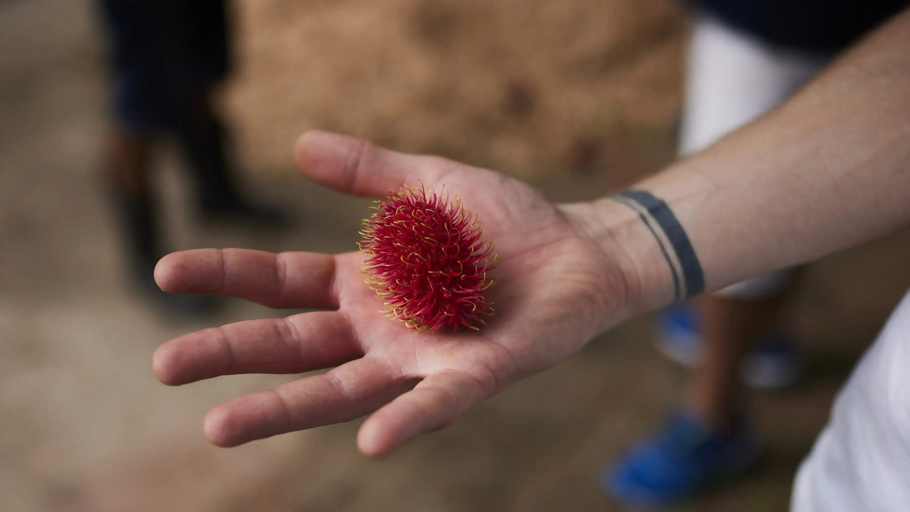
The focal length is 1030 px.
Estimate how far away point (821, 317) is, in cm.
199.2
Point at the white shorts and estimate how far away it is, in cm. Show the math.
Location: (737, 100)
Endpoints: (732, 29), (748, 297)
Apparent span = sqrt((748 - 732)**2 + (297 - 29)**2) = 268 px
Actual span ~ 38.3 cm
Distance = focal length * actual span / apparent span = 1030 * 38.3 / 268 = 147.2 cm
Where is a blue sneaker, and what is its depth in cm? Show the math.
Location: (679, 463)
Endpoints: (601, 486), (753, 437)
Apparent span = sqrt((753 - 601)**2 + (486 - 437)**2) = 160 px
Actual span ~ 25.9 cm
Distance = focal length * actual span / apparent span = 1030 * 25.9 / 160 = 166.7 cm
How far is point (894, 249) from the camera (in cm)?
212.2
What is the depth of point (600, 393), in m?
1.853
